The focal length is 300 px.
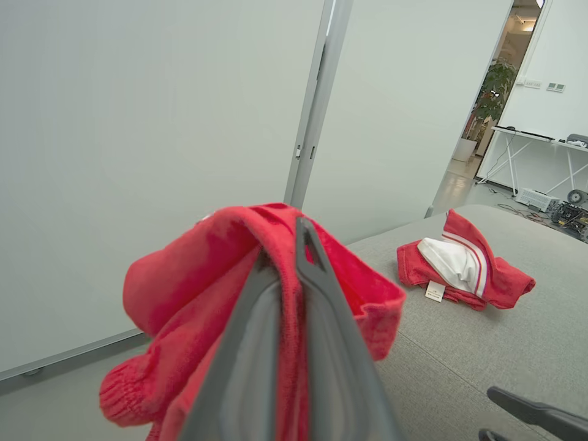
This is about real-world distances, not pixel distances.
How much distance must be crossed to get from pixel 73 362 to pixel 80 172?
1.425 feet

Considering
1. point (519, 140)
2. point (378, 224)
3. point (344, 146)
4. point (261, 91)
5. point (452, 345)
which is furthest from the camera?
point (519, 140)

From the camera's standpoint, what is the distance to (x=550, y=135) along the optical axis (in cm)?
319.6

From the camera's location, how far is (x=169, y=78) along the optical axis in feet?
1.557

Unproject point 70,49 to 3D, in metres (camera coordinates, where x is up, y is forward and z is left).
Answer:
(0.229, 0.370, 0.299)

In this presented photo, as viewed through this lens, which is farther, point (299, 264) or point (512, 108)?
point (512, 108)

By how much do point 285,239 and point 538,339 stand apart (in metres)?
0.540

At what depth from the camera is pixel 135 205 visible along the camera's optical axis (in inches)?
20.84

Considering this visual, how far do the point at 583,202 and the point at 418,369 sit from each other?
10.745 ft

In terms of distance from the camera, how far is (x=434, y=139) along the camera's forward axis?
49.00 inches

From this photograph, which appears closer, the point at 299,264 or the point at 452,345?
the point at 299,264

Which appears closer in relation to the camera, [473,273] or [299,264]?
[299,264]

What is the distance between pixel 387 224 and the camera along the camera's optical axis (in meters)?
1.288

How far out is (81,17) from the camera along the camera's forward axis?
0.361 m

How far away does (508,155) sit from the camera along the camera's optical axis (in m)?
3.530

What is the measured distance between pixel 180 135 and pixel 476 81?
1321 millimetres

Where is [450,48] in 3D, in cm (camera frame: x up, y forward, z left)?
(60.4, 102.6, -54.9)

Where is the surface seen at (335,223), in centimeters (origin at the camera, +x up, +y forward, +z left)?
(-0.8, 101.2, -14.2)

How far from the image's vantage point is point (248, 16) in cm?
51.8

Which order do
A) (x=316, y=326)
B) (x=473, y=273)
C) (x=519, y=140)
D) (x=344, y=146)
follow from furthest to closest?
(x=519, y=140), (x=344, y=146), (x=473, y=273), (x=316, y=326)

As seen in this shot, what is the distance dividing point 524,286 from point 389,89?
670 mm

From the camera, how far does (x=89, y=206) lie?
476mm

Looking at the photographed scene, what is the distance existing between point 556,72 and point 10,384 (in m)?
4.604
